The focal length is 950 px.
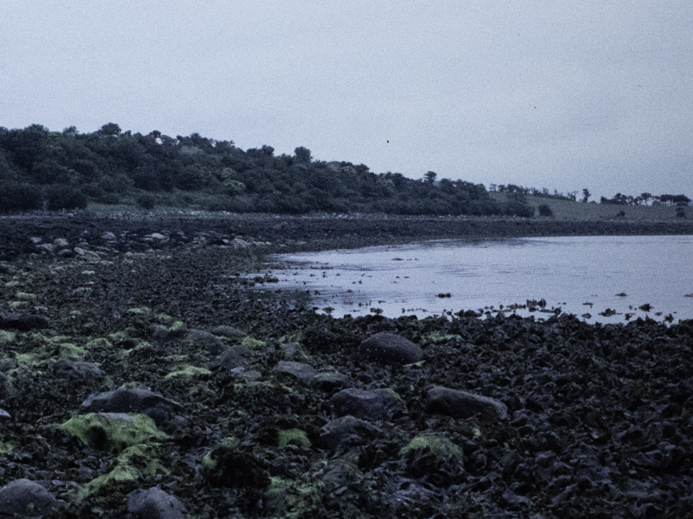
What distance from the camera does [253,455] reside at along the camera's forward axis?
8236mm

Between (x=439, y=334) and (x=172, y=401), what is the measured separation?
7.48 m

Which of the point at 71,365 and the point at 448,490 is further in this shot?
the point at 71,365

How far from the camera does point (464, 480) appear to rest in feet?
26.5

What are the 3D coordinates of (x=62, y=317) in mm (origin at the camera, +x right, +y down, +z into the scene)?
(-4912, 1063, 18146)

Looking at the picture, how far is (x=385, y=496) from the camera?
754cm

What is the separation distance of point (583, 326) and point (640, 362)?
454cm

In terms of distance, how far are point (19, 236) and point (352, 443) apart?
119ft

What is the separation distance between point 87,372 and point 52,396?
42.4 inches

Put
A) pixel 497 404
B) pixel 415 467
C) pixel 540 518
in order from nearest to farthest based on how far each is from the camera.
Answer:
1. pixel 540 518
2. pixel 415 467
3. pixel 497 404

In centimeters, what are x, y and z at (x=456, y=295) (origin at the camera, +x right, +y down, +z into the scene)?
(311, 103, 2655)

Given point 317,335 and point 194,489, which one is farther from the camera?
point 317,335

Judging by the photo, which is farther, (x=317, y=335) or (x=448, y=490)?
(x=317, y=335)

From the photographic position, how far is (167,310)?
789 inches

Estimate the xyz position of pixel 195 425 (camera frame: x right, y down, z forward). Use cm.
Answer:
(-145, 166, 979)

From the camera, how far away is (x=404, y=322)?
18.6 metres

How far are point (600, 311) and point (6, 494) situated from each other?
56.6 ft

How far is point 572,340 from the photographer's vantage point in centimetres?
1602

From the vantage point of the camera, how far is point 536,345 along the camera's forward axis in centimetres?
1548

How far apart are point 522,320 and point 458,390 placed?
29.8 feet

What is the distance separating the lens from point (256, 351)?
14031mm

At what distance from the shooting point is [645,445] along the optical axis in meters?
8.82

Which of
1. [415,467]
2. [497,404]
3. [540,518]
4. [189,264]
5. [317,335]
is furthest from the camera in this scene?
[189,264]
